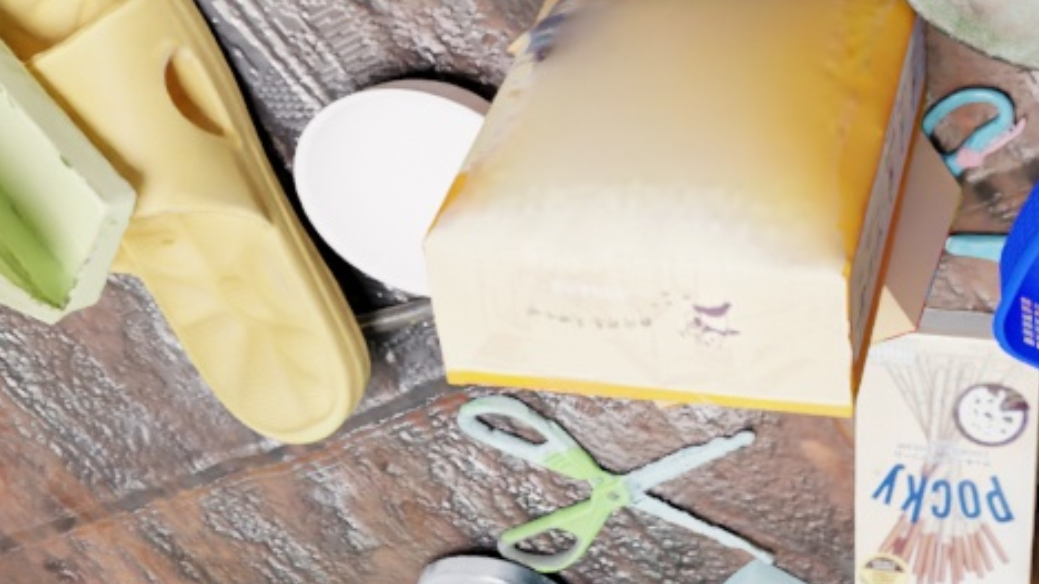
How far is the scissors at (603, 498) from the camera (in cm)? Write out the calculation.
Opposite edges: (458, 411), (769, 559)
Real size parallel to the image plane ~ 16.8 cm
Size in the image = sqrt((769 - 458)**2 + (559 - 411)**2) = 344 px
Focal length ~ 2040 px
Distance from the camera = focal length * real size / size in the image = 2040 * 16.8 / 344 = 99.6 cm
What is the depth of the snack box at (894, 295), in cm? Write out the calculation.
Opposite edges: (927, 138), (670, 402)
Real size parallel to the image plane ~ 15.0 cm
Size in the image = sqrt((927 - 670)**2 + (402 - 138)**2) = 368 px
Distance from the camera = focal length * real size / size in the image = 2040 * 15.0 / 368 = 83.2 cm
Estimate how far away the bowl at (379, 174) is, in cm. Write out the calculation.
Opposite edges: (455, 84), (391, 289)
Real size parallel to the image plane ~ 9.2 cm
Size in the image = sqrt((455 - 391)**2 + (289 - 84)**2) = 215 px
Distance from the camera = focal length * real size / size in the image = 2040 * 9.2 / 215 = 87.3 cm
